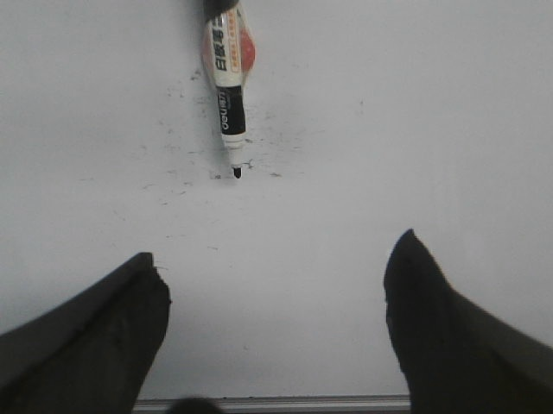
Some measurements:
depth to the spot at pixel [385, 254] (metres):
0.312
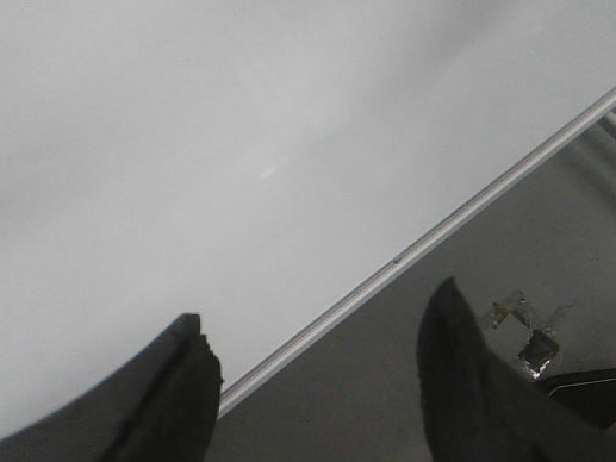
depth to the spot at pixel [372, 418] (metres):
1.078
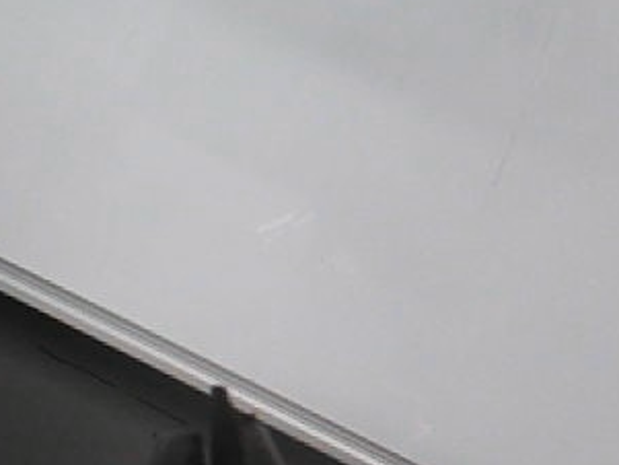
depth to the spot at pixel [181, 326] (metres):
0.477
